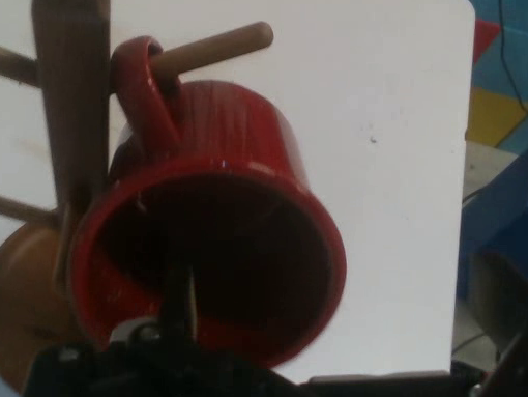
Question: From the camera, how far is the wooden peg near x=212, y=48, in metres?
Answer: Roughly 0.213 m.

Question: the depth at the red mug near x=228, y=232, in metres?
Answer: Roughly 0.306 m.

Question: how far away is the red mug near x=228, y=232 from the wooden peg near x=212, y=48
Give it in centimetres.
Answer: Roughly 11.8 cm.

